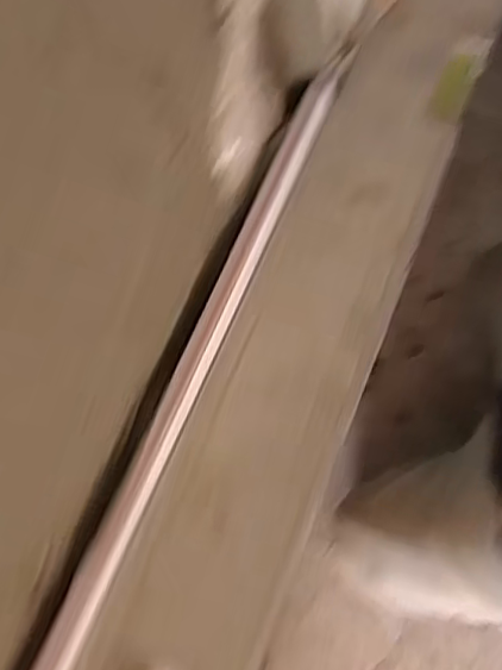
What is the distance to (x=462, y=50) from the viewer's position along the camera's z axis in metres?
0.259

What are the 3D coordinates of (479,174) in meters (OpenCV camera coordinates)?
(0.352, -0.249, 1.015)

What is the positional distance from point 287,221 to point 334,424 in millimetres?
71

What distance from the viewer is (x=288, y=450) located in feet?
0.776

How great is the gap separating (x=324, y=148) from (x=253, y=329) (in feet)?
0.233

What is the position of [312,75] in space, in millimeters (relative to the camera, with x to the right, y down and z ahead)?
(23, -98, 253)

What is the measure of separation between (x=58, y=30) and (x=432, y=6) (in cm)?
19.2

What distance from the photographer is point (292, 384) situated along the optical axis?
0.790 ft

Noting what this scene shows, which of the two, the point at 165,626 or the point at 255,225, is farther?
the point at 255,225

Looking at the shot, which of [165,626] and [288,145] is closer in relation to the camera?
[165,626]

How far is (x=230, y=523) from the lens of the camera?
23.3 centimetres

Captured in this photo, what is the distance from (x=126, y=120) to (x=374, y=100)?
0.428 feet

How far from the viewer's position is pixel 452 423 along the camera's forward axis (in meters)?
0.938

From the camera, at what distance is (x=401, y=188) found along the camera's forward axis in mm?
247

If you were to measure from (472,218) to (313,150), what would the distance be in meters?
0.816

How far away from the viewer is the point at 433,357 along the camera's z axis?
960mm

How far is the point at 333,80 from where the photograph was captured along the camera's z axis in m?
0.253

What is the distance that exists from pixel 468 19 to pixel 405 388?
0.737 meters

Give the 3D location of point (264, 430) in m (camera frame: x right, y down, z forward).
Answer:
(0.006, 0.029, 0.237)

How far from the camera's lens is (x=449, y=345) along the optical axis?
0.956 m
